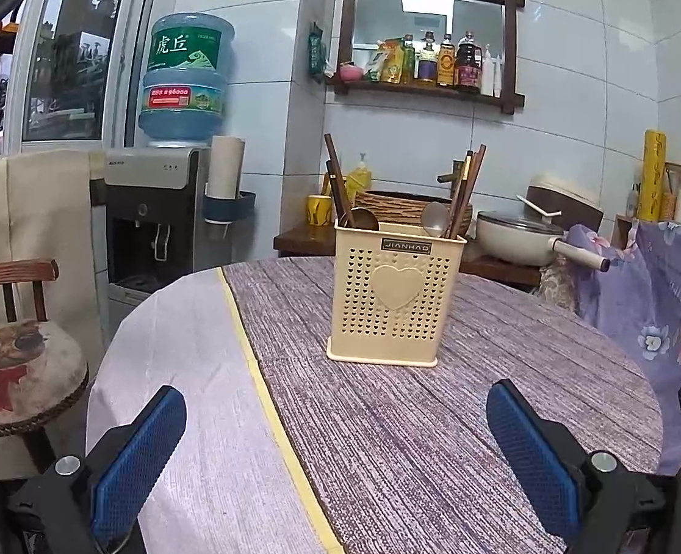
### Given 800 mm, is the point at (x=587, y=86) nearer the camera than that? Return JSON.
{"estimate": false}

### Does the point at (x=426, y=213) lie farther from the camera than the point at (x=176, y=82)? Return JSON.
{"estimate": false}

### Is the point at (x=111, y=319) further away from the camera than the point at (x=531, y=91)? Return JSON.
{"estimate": false}

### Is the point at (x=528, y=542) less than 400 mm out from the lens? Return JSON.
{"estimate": true}

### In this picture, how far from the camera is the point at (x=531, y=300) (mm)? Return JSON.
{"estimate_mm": 707}

